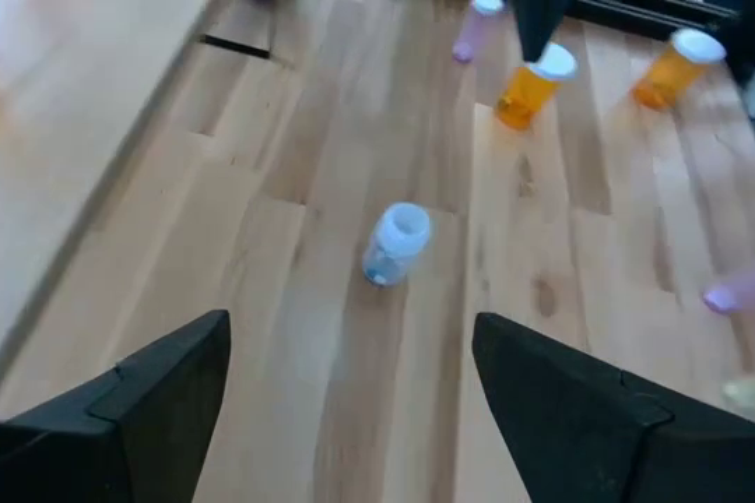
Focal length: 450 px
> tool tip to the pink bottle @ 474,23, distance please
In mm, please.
Approximately 447 mm.
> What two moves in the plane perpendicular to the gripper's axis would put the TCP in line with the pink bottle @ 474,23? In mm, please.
Right 142 mm, then up 121 mm.
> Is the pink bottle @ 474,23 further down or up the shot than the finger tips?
Up.
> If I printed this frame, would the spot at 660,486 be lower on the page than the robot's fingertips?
Yes.
